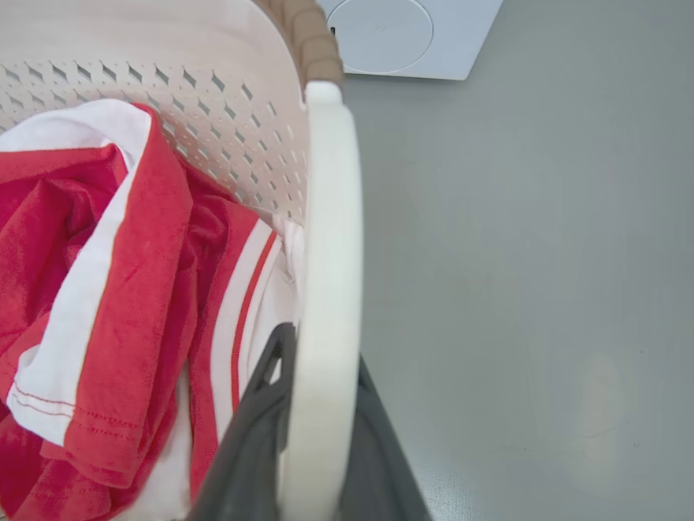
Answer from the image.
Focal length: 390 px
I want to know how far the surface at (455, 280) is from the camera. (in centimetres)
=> 20.5 centimetres or so.
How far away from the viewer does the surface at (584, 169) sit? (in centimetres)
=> Somewhere near 22.0 centimetres.
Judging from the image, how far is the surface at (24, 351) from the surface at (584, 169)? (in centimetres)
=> Somewhere around 28.0 centimetres.
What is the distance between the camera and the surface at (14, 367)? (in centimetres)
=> 13.5 centimetres or so.
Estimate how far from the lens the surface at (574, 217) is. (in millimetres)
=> I'd estimate 212 millimetres.
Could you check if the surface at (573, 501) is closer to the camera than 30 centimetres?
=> yep
